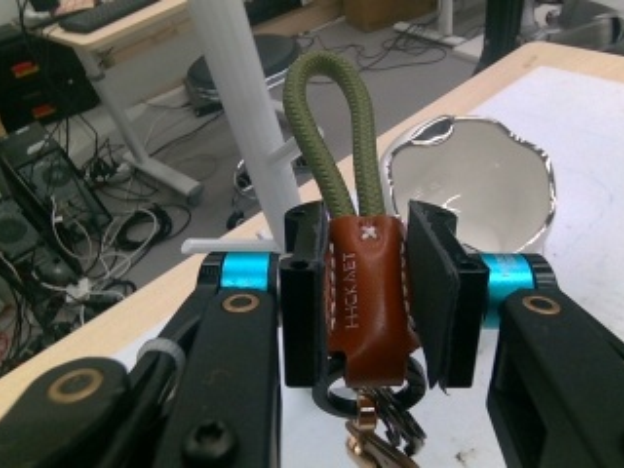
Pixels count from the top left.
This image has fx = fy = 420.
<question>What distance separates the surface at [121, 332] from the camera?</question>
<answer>approximately 15.5 inches</answer>
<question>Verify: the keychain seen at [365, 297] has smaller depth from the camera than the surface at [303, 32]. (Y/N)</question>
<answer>Y</answer>
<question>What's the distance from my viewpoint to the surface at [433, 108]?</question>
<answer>approximately 22.7 inches</answer>
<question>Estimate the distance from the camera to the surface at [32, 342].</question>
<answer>approximately 51.9 inches</answer>
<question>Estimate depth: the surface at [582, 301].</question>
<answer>approximately 12.4 inches</answer>
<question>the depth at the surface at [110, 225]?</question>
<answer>approximately 62.4 inches</answer>
